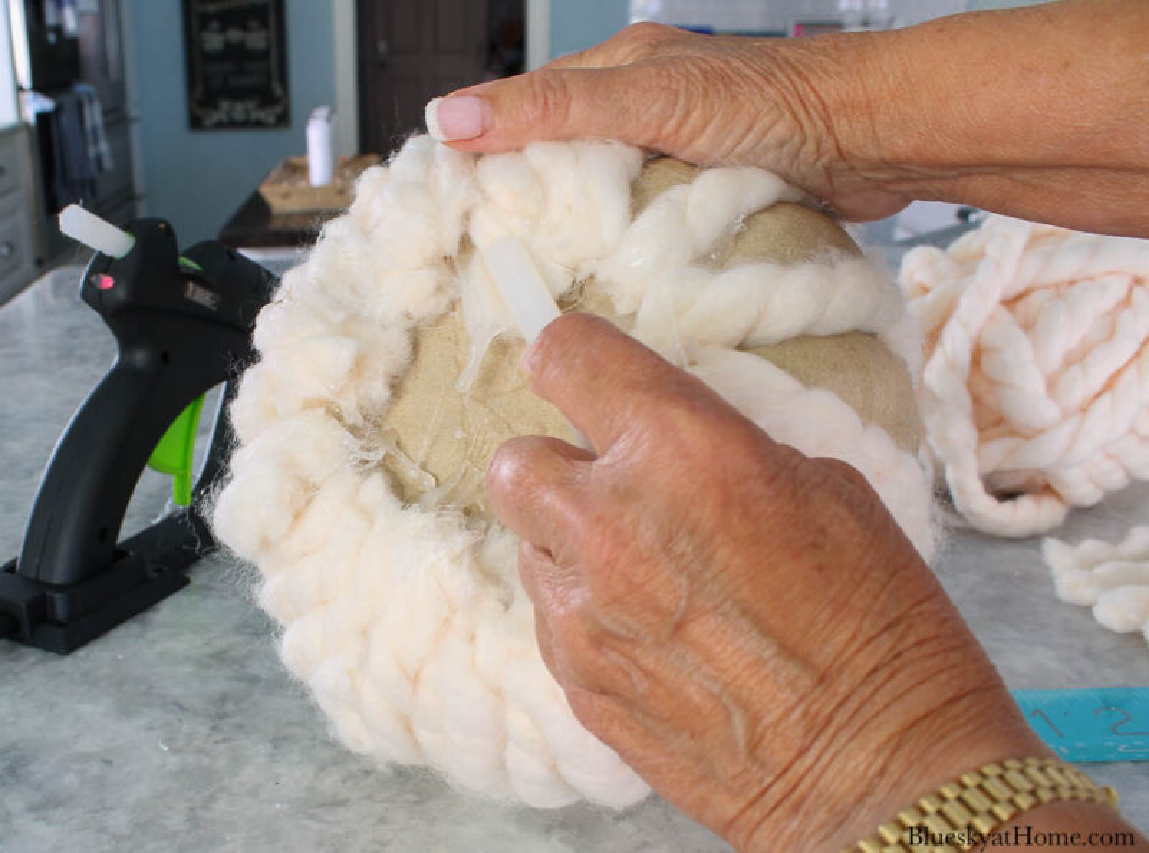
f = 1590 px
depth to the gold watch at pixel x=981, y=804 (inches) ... 13.0
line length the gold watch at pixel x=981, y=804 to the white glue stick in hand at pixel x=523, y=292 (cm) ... 16.9
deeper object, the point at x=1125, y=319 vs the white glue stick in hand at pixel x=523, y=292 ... point at x=1125, y=319
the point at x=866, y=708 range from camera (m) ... 0.343
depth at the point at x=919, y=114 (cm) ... 46.3
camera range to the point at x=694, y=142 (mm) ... 445
